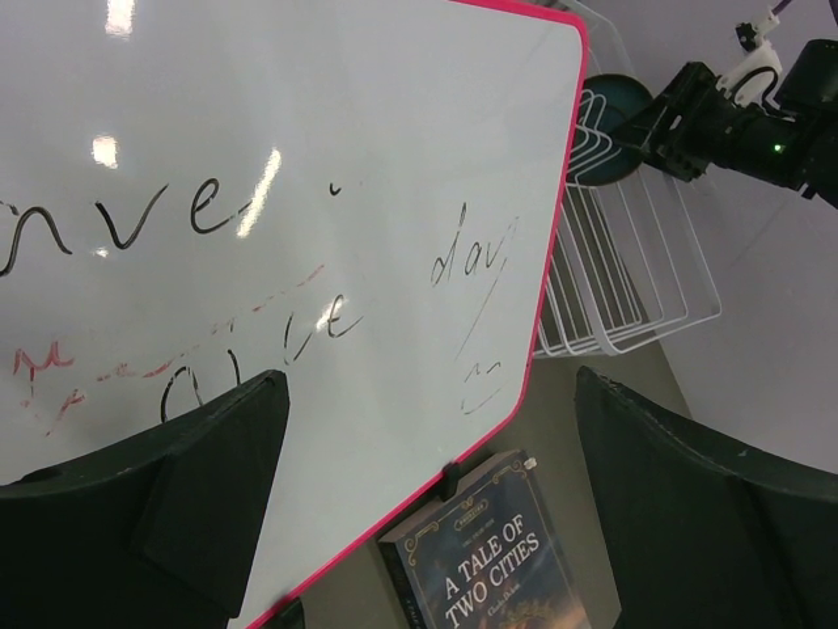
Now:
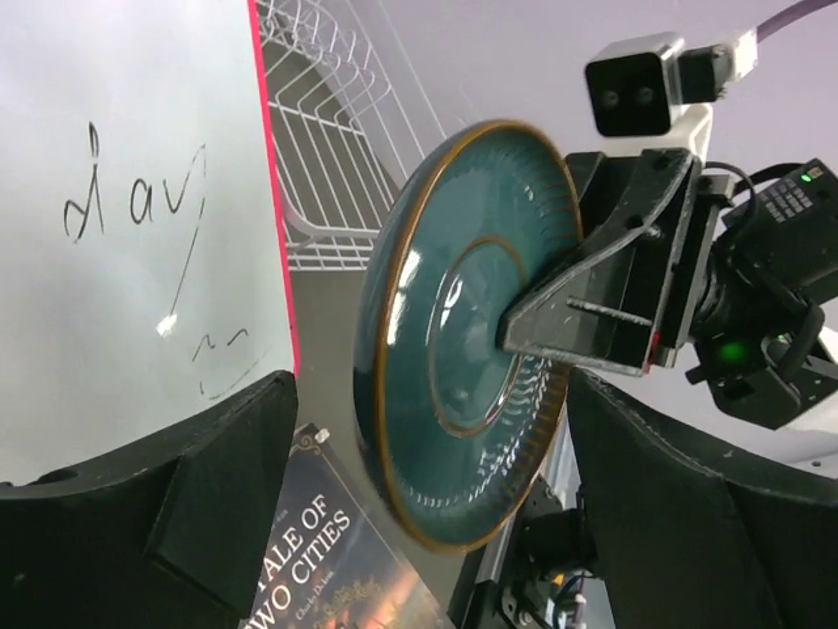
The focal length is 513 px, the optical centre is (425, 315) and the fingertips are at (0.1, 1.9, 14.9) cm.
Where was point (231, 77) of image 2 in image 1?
[544, 170]
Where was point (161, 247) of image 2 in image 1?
[473, 292]
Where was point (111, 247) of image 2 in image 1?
[449, 291]
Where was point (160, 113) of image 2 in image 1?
[501, 193]
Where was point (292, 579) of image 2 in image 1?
[489, 580]
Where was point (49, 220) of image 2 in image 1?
[424, 271]
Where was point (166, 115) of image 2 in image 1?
[504, 195]
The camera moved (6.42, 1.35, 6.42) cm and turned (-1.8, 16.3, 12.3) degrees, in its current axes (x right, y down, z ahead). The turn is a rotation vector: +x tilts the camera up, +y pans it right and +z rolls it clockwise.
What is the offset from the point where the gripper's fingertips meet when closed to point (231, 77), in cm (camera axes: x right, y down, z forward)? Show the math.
In image 1: (544, 170)
Lens distortion: small
Without the rotation = (544, 170) rotated by (1.8, -16.3, -12.3) degrees = (363, 149)
Parallax in x = 363 - 231 = 132 px
Pixels from centre = 363 - 425 = -62 px
Depth = (focal length * move right - pixels from centre * move ahead) / parallax = (513 * 6.42 - (-62) * 6.42) / 132 = (3293.46 - (-398.04)) / 132 = 3691.5 / 132 = 28.0 cm
Right of the camera: about -10.7 cm
Down from the camera: about -13.1 cm
Offset = (right, down, depth) - fingertips = (-10.7, -13.1, 28.0) - (0.1, 1.9, 14.9) = (-10.8, -15.0, 13.1) cm
Is that point where the fingertips would close? no
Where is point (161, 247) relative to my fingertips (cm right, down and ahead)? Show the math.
In image 1: (473, 292)
Lens distortion: small
Without the rotation = (473, 292) rotated by (1.8, -16.3, -12.3) degrees = (319, 281)
Parallax in x = 319 - 161 = 158 px
Pixels from centre = 319 - 425 = -106 px
Depth = (focal length * move right - pixels from centre * move ahead) / parallax = (513 * 6.42 - (-106) * 6.42) / 158 = (3293.46 - (-680.52)) / 158 = 3973.98 / 158 = 25.2 cm
Right of the camera = (x - centre x) * depth / focal length = (161 - 425) * 25.2 / 513 = -13.0 cm
Down from the camera = (y - centre y) * depth / focal length = (247 - 315) * 25.2 / 513 = -3.3 cm
Offset = (right, down, depth) - fingertips = (-13.0, -3.3, 25.2) - (0.1, 1.9, 14.9) = (-13.1, -5.2, 10.3) cm
Is that point where the fingertips would close? no
